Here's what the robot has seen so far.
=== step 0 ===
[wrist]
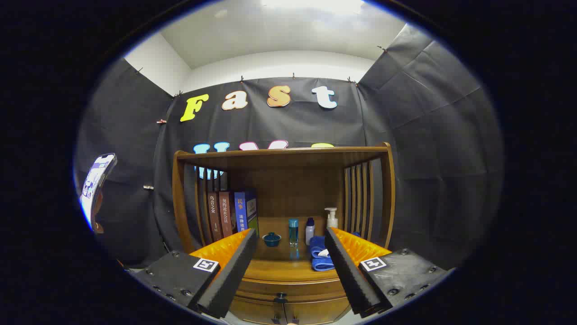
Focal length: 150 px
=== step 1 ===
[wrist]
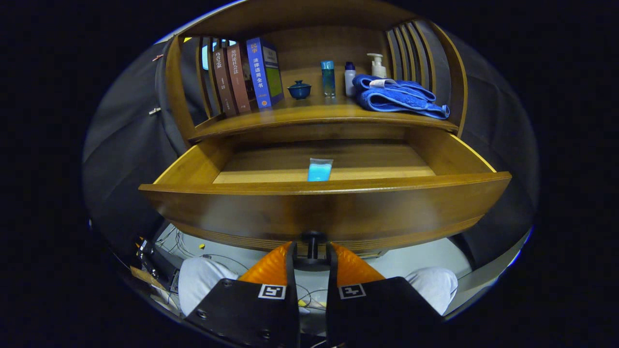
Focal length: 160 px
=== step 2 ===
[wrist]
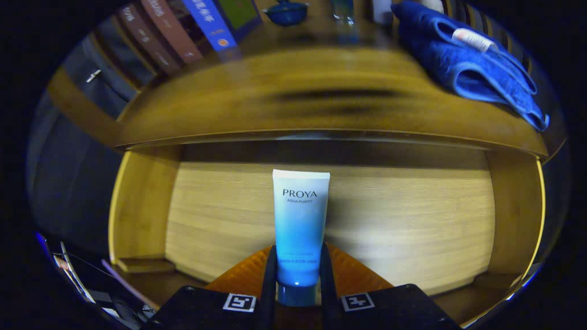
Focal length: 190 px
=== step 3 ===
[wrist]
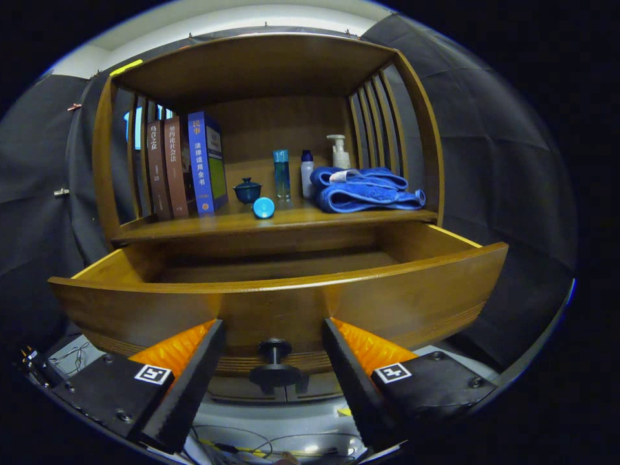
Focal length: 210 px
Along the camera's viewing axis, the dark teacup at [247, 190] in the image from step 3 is 46.2 cm out.
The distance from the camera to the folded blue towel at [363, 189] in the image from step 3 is 32.0 cm.
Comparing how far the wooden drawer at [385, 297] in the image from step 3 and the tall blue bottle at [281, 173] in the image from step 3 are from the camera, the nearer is the wooden drawer.
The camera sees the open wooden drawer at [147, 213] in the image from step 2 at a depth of 19.9 cm.
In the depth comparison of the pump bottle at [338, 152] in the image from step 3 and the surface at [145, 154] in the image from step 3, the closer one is the surface at [145, 154] in the image from step 3.
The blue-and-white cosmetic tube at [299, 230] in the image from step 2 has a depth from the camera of 10.9 cm.
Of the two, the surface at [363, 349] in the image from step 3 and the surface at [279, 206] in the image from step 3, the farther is the surface at [279, 206] in the image from step 3.
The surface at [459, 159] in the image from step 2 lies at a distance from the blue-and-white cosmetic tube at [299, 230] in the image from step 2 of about 23.4 cm.
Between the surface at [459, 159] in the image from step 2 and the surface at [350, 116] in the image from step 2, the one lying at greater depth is the surface at [459, 159] in the image from step 2.
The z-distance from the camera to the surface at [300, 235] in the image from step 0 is 60.1 cm.
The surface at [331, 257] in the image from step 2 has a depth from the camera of 10.8 cm.
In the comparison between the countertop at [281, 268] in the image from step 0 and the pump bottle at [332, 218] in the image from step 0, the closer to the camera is the countertop.
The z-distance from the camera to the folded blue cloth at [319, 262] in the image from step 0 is 31.7 cm.
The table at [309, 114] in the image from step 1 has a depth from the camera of 24.5 cm.
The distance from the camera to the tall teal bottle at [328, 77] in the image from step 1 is 35.2 cm.
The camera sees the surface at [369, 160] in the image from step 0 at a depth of 41.3 cm.
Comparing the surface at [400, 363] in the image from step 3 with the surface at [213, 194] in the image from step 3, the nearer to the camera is the surface at [400, 363] in the image from step 3.
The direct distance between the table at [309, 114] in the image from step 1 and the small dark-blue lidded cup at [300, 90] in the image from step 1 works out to 20.1 cm.
